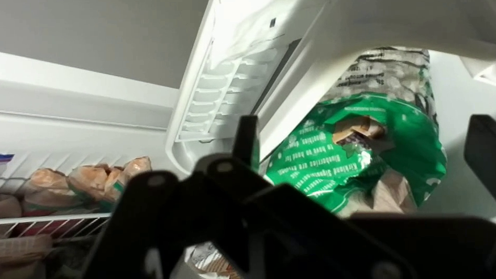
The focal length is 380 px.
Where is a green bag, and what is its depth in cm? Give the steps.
Position in the image: (364, 133)
Edges: (350, 95), (358, 191)
Size in pixels = sqrt((358 - 350)^2 + (191 - 95)^2) = 96 px
True size: about 6.7 cm
Distance = focal length * true size / size in pixels = 380 * 6.7 / 96 = 26.5 cm
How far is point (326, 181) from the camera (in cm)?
26.8
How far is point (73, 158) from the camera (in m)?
0.75
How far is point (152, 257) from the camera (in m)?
0.08
